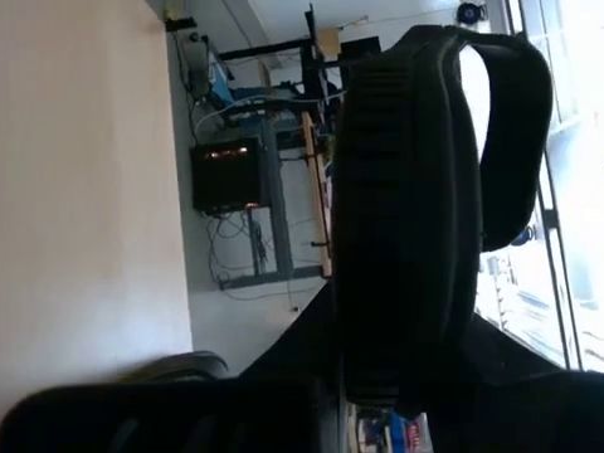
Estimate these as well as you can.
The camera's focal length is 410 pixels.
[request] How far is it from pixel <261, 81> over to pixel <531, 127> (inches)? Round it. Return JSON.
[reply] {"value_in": 177}
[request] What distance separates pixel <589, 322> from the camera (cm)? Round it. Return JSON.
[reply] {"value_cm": 253}
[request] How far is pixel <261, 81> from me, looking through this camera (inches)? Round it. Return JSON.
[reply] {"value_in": 170}
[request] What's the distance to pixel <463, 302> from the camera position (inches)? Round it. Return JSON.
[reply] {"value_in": 3}
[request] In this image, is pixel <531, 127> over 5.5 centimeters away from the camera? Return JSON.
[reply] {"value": true}
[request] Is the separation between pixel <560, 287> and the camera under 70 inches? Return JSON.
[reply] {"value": false}
